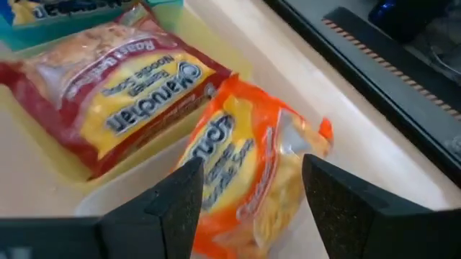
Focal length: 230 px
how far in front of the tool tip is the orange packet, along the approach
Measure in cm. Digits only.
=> 6.2
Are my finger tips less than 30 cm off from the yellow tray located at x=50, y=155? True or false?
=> true
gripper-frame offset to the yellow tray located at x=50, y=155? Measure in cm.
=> 17.2 to the left, 3.9 down, 9.0 forward
